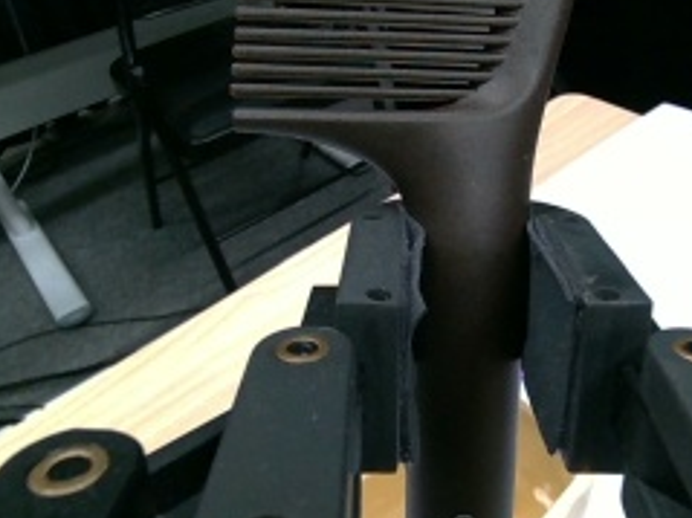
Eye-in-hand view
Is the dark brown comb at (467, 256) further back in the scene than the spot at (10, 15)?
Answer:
no
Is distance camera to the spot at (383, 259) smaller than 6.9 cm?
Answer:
no
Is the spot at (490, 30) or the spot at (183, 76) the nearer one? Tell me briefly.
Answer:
Should be the spot at (490, 30).
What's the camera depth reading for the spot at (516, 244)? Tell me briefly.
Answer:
About 9.8 cm from the camera.
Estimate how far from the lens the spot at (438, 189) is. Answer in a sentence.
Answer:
That's 9.6 cm.
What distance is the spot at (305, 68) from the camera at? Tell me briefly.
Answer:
About 9.8 cm from the camera.
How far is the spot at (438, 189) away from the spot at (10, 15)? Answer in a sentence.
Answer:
My estimate is 182.1 cm.
